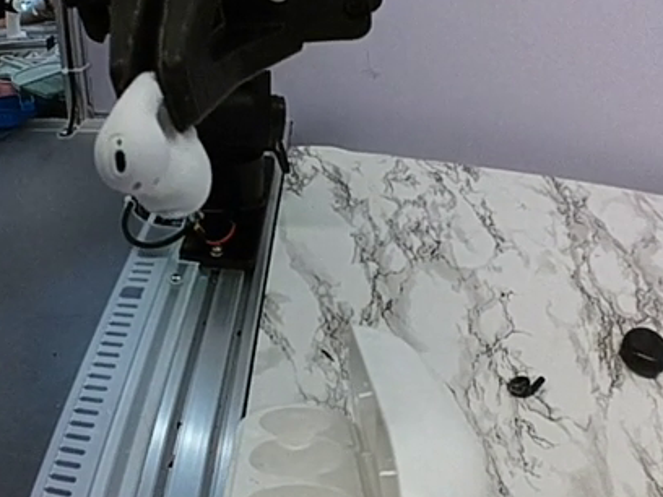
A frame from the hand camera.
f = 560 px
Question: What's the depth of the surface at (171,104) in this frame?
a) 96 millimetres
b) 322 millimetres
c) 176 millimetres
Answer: a)

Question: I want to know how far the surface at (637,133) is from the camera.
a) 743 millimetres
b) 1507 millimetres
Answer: a)

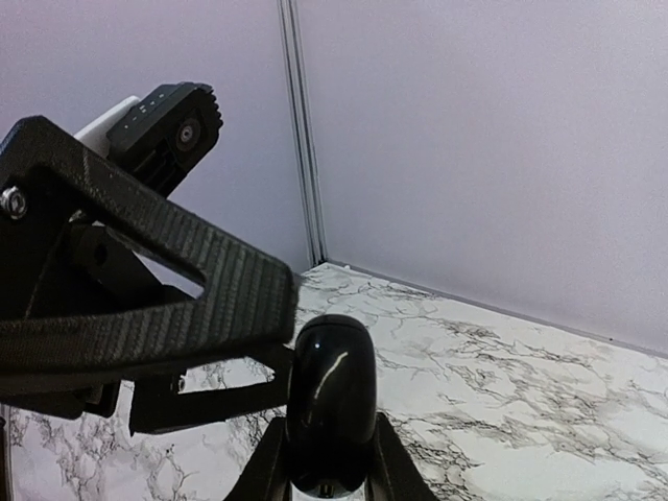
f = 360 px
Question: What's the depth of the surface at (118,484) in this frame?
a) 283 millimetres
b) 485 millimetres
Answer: a)

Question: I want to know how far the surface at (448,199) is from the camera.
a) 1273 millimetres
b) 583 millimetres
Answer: b)

